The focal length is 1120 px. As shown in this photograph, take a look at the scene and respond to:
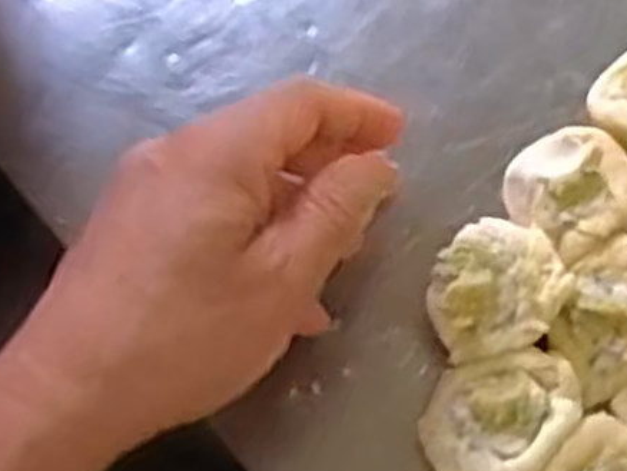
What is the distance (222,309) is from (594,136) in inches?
6.37

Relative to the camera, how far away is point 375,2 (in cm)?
45.6

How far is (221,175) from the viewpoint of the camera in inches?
13.16

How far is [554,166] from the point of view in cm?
40.0

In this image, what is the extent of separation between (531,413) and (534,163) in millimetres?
93

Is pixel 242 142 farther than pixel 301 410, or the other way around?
pixel 301 410

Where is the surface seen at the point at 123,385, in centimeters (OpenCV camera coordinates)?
(-5.1, 4.1, 31.7)

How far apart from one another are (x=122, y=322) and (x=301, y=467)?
11.5 centimetres

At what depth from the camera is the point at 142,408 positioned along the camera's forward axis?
32.2 cm

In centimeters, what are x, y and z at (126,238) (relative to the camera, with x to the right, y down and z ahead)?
(-5.2, 0.1, 32.7)

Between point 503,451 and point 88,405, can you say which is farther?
point 503,451

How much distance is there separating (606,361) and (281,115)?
0.14 metres

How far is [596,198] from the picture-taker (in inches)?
15.39

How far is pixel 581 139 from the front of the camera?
403 mm

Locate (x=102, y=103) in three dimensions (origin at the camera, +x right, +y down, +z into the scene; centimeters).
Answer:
(-8.2, -5.2, 45.2)

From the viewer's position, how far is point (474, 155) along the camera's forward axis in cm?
42.8

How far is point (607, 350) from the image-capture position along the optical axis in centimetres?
38.1

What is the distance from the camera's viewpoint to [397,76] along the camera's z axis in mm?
443

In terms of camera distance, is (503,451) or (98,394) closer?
(98,394)

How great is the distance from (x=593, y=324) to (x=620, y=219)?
3.9cm

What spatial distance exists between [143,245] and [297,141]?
66 millimetres
